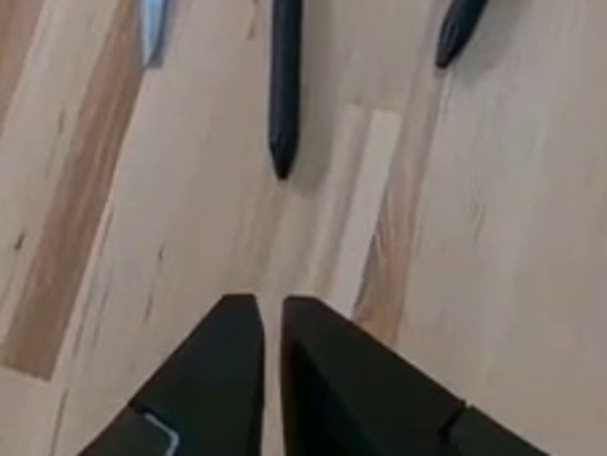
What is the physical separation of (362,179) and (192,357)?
206 millimetres

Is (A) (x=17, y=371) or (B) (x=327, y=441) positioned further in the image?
(A) (x=17, y=371)

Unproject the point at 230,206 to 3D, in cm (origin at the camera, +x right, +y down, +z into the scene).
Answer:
(-2.5, -0.7, 28.8)

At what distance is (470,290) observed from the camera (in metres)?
0.279

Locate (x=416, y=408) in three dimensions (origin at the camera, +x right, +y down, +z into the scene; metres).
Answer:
(0.009, 0.015, 0.077)

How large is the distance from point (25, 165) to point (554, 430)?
0.625 feet

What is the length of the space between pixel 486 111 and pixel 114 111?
124 millimetres

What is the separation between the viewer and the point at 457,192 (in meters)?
0.284

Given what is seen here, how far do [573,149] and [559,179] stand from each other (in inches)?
0.42

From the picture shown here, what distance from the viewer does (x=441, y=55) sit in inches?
11.33

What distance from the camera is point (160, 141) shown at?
0.293 m

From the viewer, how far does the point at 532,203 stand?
0.926 ft

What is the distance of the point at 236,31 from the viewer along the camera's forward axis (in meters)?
0.298

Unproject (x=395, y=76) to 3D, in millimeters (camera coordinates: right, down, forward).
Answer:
(30, -50, 291)

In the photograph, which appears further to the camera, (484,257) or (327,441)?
(484,257)

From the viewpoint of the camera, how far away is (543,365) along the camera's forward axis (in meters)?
0.274

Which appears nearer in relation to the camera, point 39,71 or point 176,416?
point 176,416

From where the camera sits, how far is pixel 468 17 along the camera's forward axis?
0.286 metres

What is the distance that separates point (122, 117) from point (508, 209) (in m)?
0.131

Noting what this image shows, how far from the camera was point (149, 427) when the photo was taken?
0.070 meters

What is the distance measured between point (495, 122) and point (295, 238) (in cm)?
7.4
